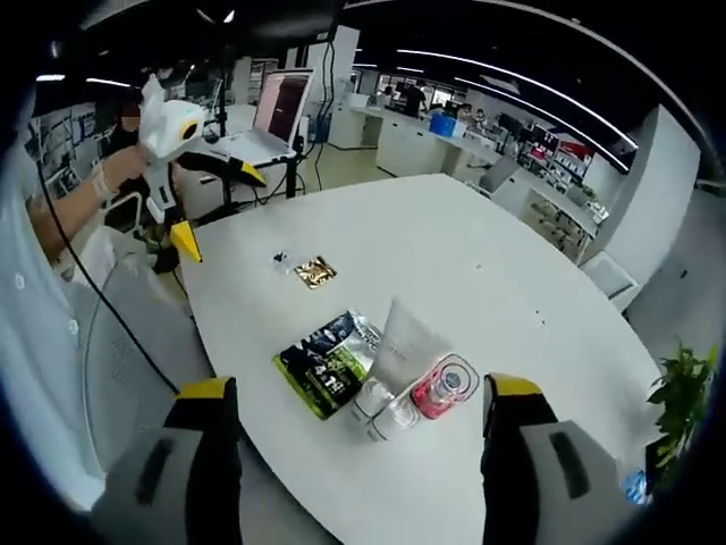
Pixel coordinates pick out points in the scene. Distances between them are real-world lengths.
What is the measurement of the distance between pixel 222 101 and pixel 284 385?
1.598 meters

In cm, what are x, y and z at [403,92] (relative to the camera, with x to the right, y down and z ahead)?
(92.2, -386.8, 402.4)

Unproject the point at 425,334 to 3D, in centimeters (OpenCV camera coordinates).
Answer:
(4.9, 4.6, 17.0)

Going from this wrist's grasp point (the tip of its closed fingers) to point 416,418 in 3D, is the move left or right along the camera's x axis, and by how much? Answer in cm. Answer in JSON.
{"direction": "right", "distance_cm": 3.7}

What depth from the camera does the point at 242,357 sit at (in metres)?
0.302

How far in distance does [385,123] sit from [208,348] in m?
3.256

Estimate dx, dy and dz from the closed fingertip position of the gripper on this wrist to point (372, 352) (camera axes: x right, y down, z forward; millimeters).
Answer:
(7, 65, 218)

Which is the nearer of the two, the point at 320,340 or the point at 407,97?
the point at 320,340

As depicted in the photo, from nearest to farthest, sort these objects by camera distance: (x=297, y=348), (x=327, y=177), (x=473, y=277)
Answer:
(x=297, y=348) → (x=473, y=277) → (x=327, y=177)

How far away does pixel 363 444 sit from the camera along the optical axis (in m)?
0.243

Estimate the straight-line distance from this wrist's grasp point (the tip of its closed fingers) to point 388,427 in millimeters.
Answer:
98

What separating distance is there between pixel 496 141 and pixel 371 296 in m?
5.535

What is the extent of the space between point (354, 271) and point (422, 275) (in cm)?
14.6

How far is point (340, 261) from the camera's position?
48.5 centimetres

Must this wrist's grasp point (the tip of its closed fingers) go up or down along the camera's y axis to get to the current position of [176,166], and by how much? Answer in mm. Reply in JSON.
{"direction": "up", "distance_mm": 188}

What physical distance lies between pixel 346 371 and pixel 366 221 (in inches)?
16.00

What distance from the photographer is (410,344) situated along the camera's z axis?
0.599 feet

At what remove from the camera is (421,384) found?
18.8 cm

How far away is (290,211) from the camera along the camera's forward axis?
1.950 ft

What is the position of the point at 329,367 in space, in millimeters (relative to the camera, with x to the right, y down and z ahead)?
(-43, 133, 315)

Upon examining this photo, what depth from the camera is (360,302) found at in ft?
1.366

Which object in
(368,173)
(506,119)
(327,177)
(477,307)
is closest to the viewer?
(477,307)

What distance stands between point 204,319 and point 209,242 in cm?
21.5

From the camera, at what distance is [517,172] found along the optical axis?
2009mm

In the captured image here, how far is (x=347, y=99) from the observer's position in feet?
9.877

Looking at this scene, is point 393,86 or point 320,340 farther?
point 393,86

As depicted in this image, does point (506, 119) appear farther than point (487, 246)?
Yes
